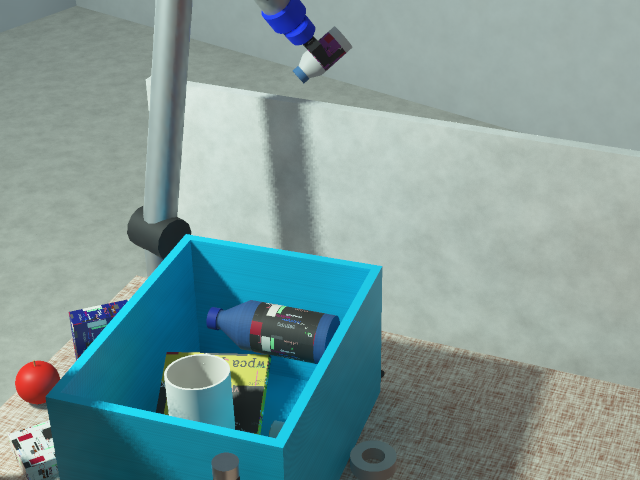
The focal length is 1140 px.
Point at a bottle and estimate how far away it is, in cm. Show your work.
Pixel: (276, 329)
Edges: (267, 353), (276, 304)
Size in pixels = √((276 - 267)² + (353 - 304)²) = 50 px
Physical size ≈ 6.6 cm
Depth = focal length · physical size / size in pixels = 1140 · 6.6 / 50 = 150.5 cm
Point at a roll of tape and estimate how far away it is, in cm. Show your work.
Pixel: (373, 453)
Edges: (350, 460), (396, 460)
Size in pixels = 396 - 350 = 46 px
Physical size ≈ 6.2 cm
Depth = focal length · physical size / size in pixels = 1140 · 6.2 / 46 = 153.7 cm
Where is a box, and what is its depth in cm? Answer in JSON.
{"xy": [35, 451], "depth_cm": 155.0}
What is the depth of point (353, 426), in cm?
156.5
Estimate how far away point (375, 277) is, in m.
1.56
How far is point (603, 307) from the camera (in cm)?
178.0
